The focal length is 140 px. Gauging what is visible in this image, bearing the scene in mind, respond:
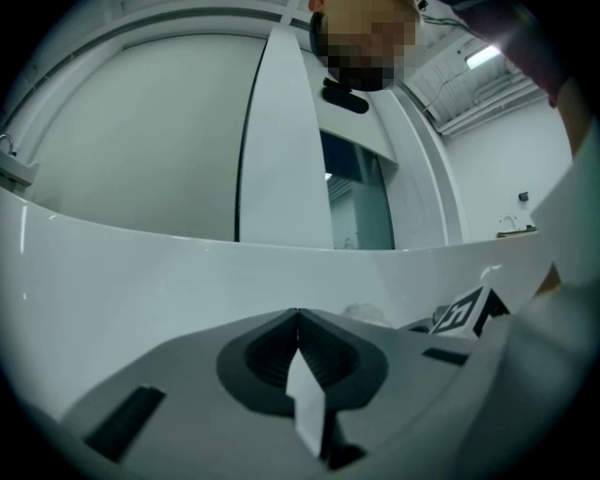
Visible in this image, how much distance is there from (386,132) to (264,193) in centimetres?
121.8

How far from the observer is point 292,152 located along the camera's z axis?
314 millimetres

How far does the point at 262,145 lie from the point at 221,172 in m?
0.206

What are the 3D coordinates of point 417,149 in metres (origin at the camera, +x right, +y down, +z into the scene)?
(0.791, -0.606, 0.687)

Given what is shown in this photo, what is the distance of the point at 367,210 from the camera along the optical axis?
3.800ft

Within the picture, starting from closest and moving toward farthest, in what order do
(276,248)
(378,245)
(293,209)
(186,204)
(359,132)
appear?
1. (276,248)
2. (293,209)
3. (186,204)
4. (359,132)
5. (378,245)

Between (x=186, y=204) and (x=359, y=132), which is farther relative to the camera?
(x=359, y=132)

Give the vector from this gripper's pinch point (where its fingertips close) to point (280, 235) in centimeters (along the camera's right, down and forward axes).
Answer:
(-4.5, -6.1, 16.5)

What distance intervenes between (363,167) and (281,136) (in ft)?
3.665

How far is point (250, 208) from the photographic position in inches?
10.15

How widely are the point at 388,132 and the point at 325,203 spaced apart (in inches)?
44.15

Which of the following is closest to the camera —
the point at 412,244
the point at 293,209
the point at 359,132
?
the point at 293,209

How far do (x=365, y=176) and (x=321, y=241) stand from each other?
1.144 m

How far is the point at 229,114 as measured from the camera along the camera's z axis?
42.6cm

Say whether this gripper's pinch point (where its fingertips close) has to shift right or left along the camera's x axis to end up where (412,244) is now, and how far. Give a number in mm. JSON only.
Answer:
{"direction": "right", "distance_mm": 757}

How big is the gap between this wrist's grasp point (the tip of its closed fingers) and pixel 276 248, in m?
0.135

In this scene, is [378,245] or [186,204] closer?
[186,204]

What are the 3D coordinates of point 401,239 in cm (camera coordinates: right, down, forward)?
(73.1, -0.1, 88.6)

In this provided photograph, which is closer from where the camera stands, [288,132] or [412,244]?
[288,132]

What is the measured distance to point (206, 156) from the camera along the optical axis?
1.260 ft

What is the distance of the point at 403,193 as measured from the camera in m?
0.845

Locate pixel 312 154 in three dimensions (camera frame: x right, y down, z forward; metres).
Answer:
(0.034, -0.225, 0.338)

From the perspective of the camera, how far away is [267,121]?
29.8 cm

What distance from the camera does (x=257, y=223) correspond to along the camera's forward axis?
0.849 ft

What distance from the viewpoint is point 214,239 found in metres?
0.376

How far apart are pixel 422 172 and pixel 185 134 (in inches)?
49.22
